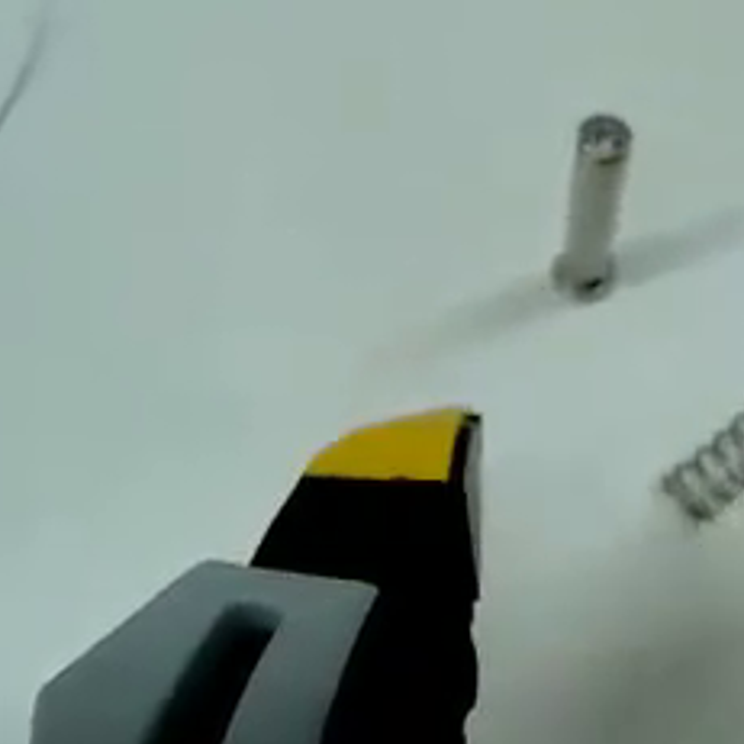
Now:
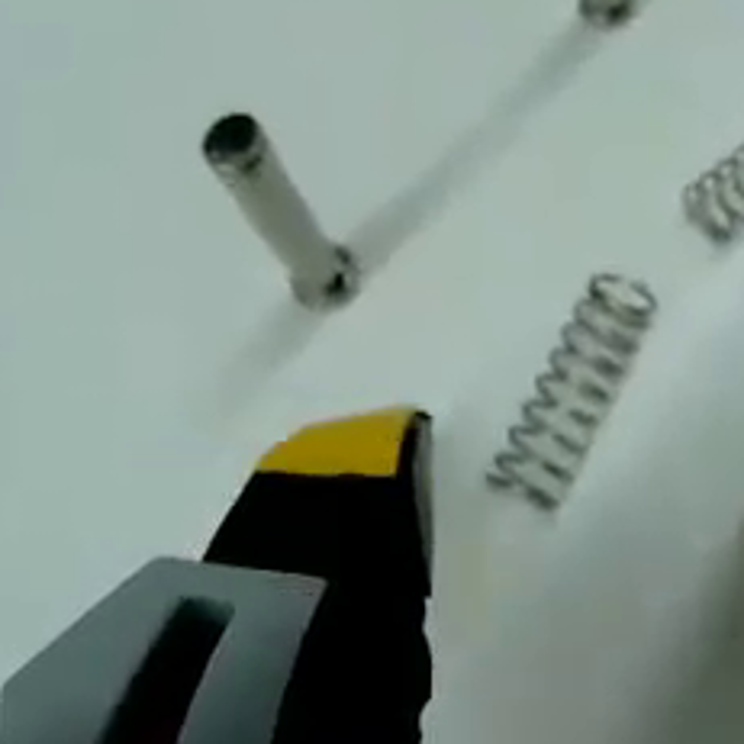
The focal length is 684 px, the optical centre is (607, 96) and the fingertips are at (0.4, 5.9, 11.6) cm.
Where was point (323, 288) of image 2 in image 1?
[578, 283]
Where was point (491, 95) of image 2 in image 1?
out of view
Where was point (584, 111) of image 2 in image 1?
out of view
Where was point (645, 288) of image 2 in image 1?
out of view
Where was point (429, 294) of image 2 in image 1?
[667, 321]
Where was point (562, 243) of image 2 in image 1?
out of view
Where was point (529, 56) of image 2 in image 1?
out of view
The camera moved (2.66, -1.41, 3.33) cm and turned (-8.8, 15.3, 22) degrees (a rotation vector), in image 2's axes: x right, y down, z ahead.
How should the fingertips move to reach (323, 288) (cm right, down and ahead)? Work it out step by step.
Match in image 1: (578, 283)
Lens distortion: too large to triangulate
Depth by eye ≈ 14.3 cm
Right of the camera ≈ -6.5 cm
Down from the camera ≈ 4.4 cm
Offset = (right, down, depth) - fingertips = (-6.5, 4.4, 14.3) - (0.4, 5.9, 11.6) = (-6.9, -1.5, 2.7) cm
Between the fingers? no
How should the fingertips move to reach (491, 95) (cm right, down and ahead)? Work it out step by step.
Match in image 1: out of view, so can't triangulate
Depth by eye ≈ 18.8 cm
Right of the camera = (x - centre x) · depth / focal length = (491 - 607) · 18.8 / 684 = -3.2 cm
Down from the camera = (y - centre y) · depth / focal length = (95 - 96) · 18.8 / 684 = 0.0 cm
Offset = (right, down, depth) - fingertips = (-3.2, 0.0, 18.8) - (0.4, 5.9, 11.6) = (-3.6, -5.9, 7.2) cm
Between the fingers? no
